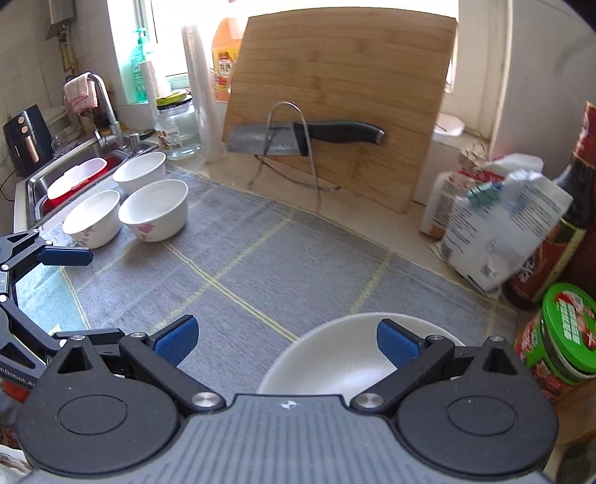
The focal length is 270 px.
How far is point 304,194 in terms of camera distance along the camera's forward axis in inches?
16.42

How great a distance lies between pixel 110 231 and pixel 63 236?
17.0 centimetres

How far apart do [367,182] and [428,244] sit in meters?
0.11

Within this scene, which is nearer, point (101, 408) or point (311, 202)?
point (101, 408)

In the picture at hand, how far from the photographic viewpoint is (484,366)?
6.4cm

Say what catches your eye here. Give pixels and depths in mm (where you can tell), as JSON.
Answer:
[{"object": "curved tap", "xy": [106, 100], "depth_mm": 612}, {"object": "steel sink", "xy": [75, 164]}, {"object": "window", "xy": [167, 33]}]

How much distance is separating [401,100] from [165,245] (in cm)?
34.8

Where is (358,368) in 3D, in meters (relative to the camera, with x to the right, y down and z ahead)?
(0.059, 0.095, 0.214)

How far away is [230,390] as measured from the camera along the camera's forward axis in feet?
0.71

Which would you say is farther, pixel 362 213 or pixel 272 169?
pixel 272 169

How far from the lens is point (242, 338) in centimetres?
25.3

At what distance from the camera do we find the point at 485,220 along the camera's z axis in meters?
0.24

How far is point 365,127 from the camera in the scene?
267 mm

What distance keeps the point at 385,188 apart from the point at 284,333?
0.19m

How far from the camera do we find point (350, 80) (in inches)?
11.16

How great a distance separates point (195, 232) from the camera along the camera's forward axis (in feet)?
1.21

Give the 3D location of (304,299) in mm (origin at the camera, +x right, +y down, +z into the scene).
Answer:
(17, 46, 281)

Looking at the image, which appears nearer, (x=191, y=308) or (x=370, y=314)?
(x=370, y=314)
